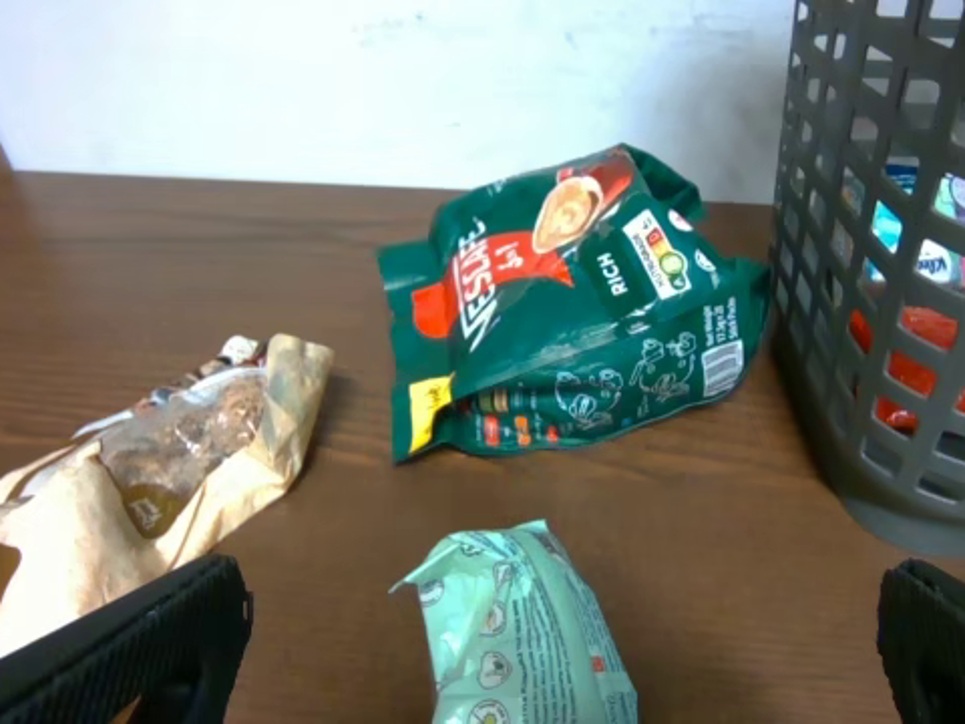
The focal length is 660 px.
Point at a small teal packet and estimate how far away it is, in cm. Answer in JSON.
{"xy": [527, 666], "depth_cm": 20.1}
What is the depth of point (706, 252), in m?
0.318
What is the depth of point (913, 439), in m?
0.248
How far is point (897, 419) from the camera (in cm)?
25.7
